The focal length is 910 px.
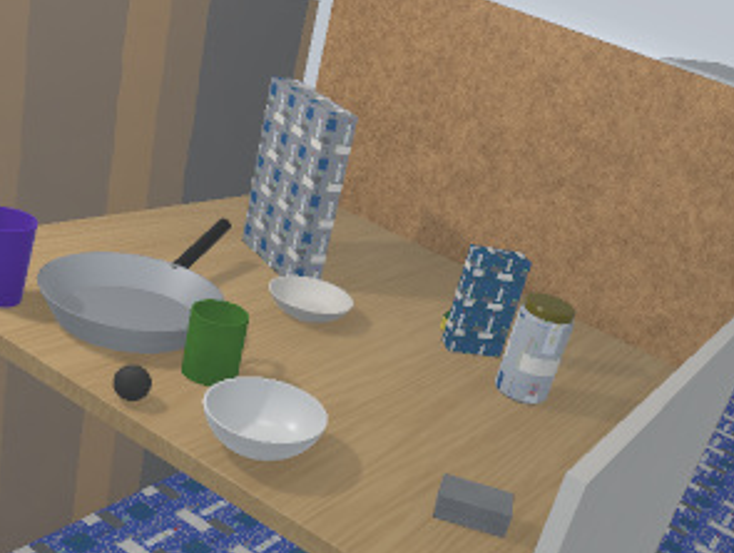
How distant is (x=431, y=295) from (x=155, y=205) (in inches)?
21.78

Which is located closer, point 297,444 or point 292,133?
point 297,444

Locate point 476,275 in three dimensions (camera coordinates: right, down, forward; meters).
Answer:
(0.167, -0.002, 1.383)

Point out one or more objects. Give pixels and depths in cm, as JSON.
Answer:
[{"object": "box", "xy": [486, 300], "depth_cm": 140.6}, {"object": "bowl", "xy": [262, 417], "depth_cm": 110.1}, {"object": "jar", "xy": [536, 349], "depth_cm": 128.5}]

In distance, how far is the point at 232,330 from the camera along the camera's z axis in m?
1.137

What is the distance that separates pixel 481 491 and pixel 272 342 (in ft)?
1.401

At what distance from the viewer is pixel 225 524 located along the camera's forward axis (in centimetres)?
203.8

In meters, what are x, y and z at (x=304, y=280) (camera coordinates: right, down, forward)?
(-0.099, 0.007, 1.477)

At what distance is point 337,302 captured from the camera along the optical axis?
1458 millimetres

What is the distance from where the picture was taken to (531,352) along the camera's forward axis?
4.229 feet

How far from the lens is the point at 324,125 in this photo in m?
1.420

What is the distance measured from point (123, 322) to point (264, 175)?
0.426 m

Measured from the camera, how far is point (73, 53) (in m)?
1.507

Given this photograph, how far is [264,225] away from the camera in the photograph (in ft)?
5.188

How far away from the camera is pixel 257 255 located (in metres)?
1.607

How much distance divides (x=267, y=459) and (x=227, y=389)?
11.5 centimetres
